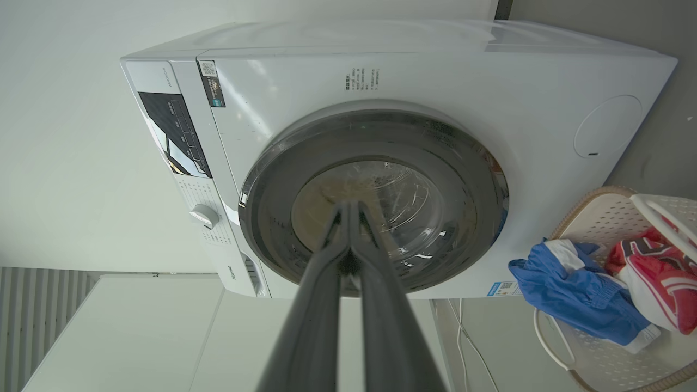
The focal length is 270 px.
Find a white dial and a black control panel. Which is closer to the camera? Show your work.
White dial: pixel (205, 215), depth ≈ 54.2 cm
Black control panel: pixel (174, 133), depth ≈ 45.1 cm
Comparison: 45.1 < 54.2
Closer: black control panel
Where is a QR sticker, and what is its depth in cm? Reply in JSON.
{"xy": [212, 84], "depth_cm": 39.0}
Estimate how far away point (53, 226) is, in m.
1.336
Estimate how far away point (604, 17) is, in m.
0.514
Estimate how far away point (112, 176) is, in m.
1.142
